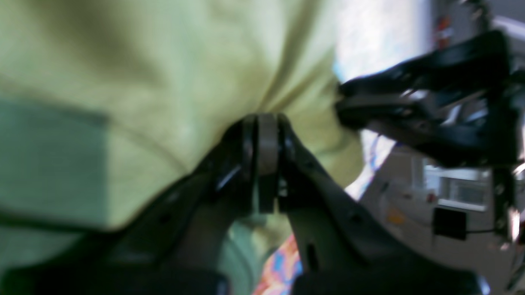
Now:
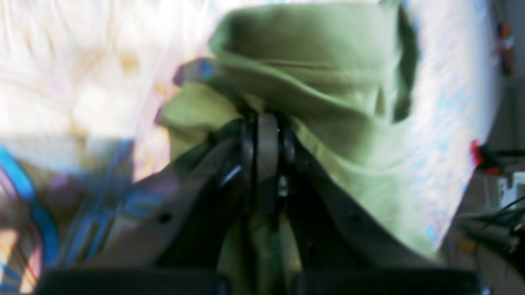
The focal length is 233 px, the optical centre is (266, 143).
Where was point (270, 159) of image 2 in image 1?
moved
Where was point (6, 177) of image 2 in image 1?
out of view
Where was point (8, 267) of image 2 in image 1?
out of view
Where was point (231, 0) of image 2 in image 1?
out of view
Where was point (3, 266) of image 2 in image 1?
out of view
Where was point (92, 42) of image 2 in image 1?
out of view
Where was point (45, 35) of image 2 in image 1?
out of view
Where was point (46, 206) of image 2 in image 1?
out of view
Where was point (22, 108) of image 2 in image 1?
out of view
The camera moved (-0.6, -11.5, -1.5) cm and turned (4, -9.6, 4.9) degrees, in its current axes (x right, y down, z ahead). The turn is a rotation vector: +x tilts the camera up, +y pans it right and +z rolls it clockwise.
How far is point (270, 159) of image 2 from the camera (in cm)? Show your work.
In image 1: it moved, so can't triangulate
Depth by eye ≈ 9.4 cm
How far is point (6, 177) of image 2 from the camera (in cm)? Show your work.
In image 1: out of view, so can't triangulate
Depth by eye ≈ 8.2 cm
